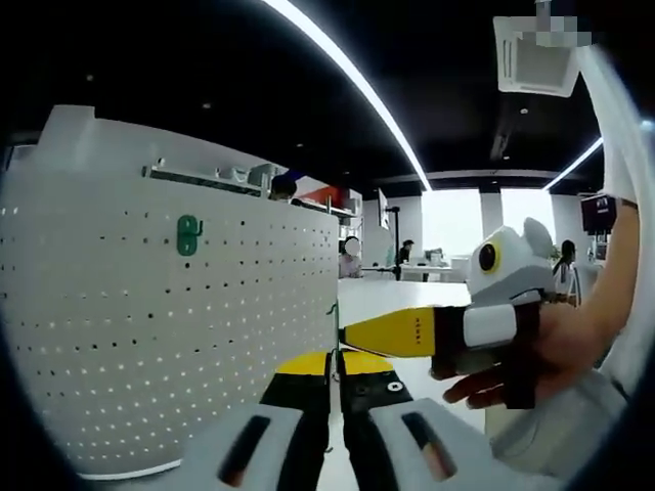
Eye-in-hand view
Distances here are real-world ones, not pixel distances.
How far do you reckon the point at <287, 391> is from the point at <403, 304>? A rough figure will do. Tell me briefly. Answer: roughly 114cm
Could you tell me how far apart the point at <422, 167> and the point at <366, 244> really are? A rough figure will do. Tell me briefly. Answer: My estimate is 229cm.
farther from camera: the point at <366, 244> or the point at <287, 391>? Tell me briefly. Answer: That's the point at <366, 244>.
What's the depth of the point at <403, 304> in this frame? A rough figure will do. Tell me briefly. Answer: Depth: 110cm.
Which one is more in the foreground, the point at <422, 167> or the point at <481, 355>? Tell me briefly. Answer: the point at <481, 355>
